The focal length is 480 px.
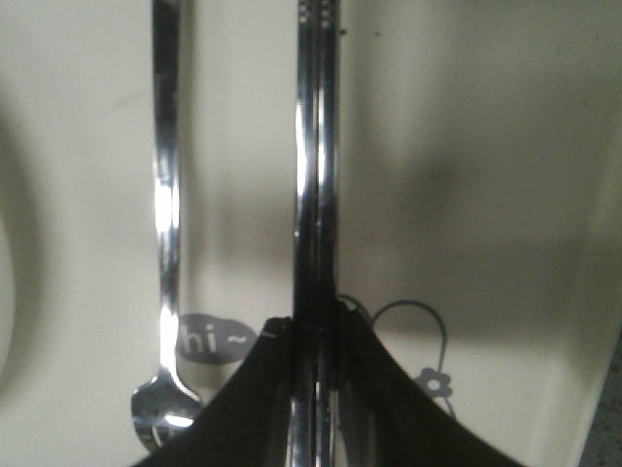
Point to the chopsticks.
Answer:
(316, 175)

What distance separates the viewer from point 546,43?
0.391ft

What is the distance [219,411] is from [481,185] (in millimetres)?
92

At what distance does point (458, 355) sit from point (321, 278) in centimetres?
5.9

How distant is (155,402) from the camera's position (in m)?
0.148

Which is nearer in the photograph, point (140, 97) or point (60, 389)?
point (140, 97)

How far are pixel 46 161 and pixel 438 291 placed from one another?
12.3 cm

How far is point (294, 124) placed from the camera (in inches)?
5.15

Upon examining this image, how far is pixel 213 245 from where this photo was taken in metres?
0.147

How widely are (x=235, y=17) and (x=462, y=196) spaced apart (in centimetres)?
7.7

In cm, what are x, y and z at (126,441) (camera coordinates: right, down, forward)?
(-6.5, 7.9, 17.4)

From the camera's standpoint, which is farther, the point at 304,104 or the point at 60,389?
the point at 60,389

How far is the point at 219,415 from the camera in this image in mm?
73

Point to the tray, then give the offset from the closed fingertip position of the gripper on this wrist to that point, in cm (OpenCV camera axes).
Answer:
(486, 146), offset (4.4, -5.2, 1.1)

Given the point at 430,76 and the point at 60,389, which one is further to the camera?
the point at 60,389

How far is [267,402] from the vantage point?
3.03 inches

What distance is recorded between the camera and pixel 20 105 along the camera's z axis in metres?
0.141

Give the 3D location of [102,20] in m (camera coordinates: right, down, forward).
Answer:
(-0.056, -0.055, 0.131)

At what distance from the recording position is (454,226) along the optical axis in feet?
0.442
